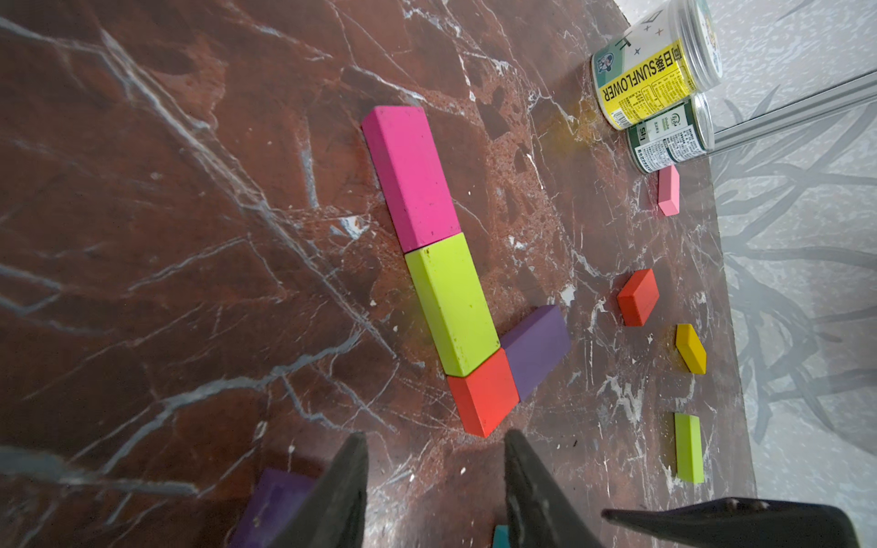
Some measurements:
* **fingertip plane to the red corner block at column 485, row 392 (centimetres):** 5
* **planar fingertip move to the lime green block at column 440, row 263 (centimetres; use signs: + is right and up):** (+0, +3)
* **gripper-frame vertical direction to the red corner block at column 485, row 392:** down
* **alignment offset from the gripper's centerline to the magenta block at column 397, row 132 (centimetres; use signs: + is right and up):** (-2, +8)
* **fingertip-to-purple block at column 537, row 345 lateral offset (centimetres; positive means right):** +6
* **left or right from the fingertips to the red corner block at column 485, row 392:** right
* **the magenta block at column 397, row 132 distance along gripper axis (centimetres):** 9
